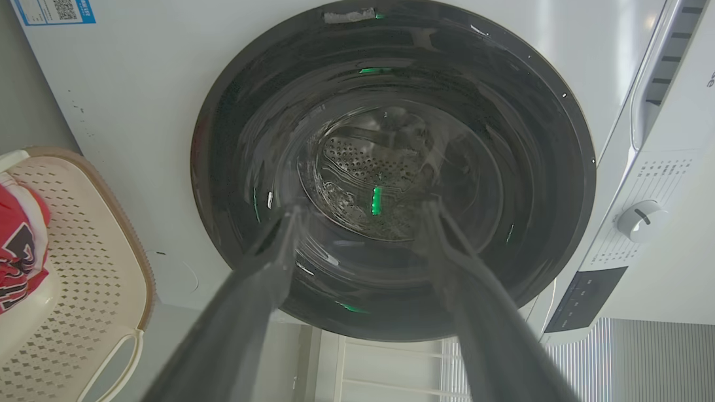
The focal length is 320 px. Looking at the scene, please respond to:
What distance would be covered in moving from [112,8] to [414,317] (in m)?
0.566

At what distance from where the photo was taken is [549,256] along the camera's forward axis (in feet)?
1.305

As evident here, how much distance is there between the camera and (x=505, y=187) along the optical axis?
38.6cm

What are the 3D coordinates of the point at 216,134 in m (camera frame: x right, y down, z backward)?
(-0.167, -0.079, -0.379)

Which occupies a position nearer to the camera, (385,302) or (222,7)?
(222,7)

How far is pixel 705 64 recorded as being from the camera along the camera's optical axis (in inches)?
11.97

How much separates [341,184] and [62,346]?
1.495ft

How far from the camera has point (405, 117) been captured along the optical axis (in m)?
0.387

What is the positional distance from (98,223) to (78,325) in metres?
0.179

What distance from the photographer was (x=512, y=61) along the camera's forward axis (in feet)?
0.969

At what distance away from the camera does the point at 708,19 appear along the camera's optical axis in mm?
279

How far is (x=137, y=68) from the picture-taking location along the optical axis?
386mm

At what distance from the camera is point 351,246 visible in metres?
0.545

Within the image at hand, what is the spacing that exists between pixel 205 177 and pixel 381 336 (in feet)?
1.153

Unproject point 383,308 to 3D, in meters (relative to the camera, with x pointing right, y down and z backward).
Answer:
(0.041, 0.172, -0.513)

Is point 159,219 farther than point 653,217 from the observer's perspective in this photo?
Yes

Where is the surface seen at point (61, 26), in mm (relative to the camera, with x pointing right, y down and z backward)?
(-362, -213, -372)

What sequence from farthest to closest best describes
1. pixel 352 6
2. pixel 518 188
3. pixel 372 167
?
pixel 372 167, pixel 518 188, pixel 352 6

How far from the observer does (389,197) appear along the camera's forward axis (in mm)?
488

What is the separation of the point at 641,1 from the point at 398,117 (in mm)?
263

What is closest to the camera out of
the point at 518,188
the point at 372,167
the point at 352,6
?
the point at 352,6

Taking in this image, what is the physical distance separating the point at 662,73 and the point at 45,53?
0.734 m

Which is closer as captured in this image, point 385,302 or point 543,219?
point 543,219
